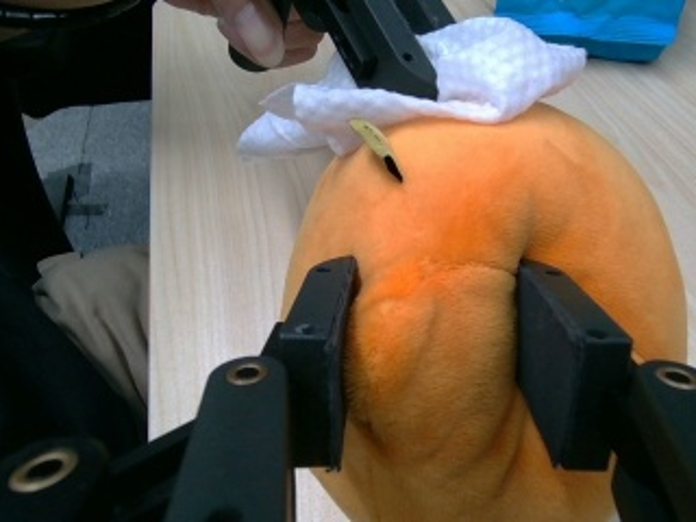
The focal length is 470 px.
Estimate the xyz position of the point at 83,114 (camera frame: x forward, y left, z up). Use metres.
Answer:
(1.610, 0.860, 0.480)

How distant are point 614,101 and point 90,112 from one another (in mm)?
1718

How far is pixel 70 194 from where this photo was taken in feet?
4.48

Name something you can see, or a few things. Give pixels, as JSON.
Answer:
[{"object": "small tag", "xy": [377, 142]}]

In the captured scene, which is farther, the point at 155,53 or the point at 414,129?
the point at 155,53

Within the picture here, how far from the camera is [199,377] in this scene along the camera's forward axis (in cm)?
20.0

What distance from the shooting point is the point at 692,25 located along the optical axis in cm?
31.0

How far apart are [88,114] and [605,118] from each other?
171.8 centimetres

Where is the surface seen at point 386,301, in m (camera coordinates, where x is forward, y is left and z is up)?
(0.079, -0.007, -0.007)

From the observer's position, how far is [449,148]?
3.74 inches

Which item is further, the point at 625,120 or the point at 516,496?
the point at 625,120

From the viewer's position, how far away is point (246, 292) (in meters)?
0.22

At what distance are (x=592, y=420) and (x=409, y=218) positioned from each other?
0.150 ft

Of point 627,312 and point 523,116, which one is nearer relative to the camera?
point 627,312

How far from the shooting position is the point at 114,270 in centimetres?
36.6

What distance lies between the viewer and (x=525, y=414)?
0.270 feet

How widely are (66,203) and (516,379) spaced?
1.50m

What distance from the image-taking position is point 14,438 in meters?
0.25
